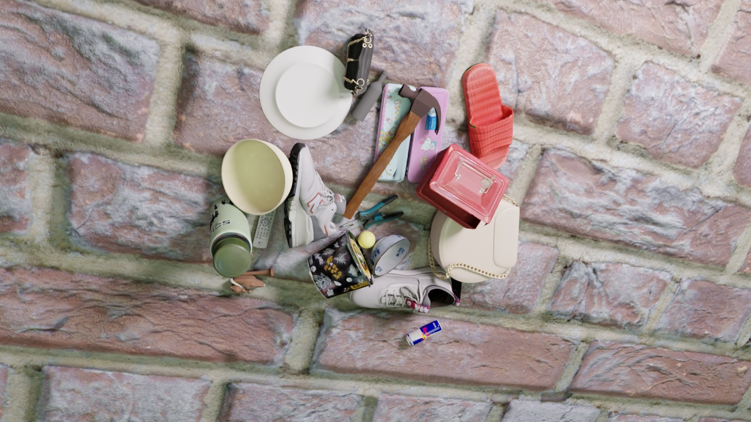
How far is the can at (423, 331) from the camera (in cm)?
139.0
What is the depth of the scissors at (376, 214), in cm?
123.0
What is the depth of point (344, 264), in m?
1.144
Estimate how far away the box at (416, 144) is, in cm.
117.1
